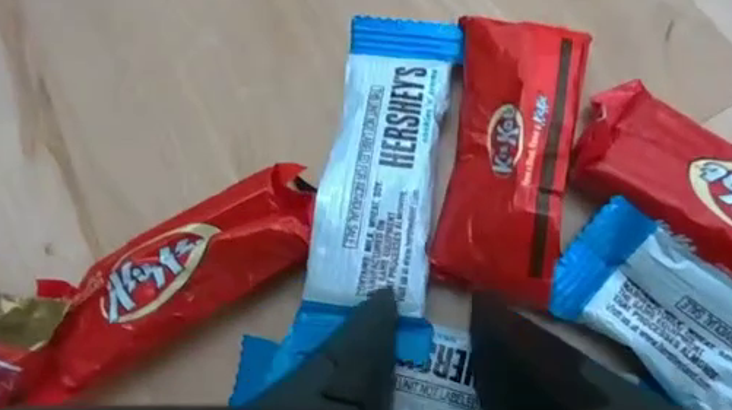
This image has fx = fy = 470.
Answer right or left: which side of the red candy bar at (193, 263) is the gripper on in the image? right
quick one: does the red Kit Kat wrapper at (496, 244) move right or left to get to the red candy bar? left
